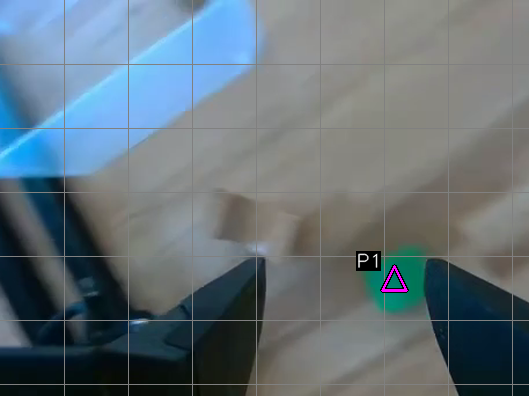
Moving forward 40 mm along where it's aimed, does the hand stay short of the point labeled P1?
Yes
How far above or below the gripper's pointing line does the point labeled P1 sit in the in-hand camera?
Down 60 mm
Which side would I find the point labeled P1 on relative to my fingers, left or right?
Right
